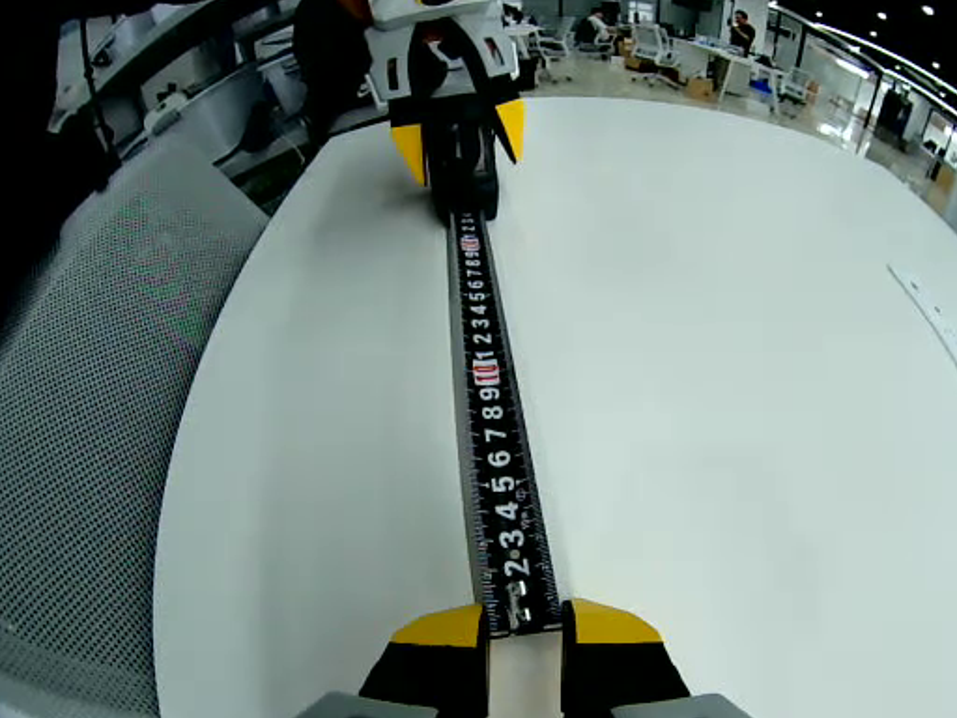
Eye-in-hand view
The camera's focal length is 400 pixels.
The tape measure — how wide is it in reality? No need to be exact. Don't use digits.
Twenty-five millimetres.

What depth does the camera see the tape measure at? No need to be exact. Don't use digits.
One hundred thirty-two millimetres.

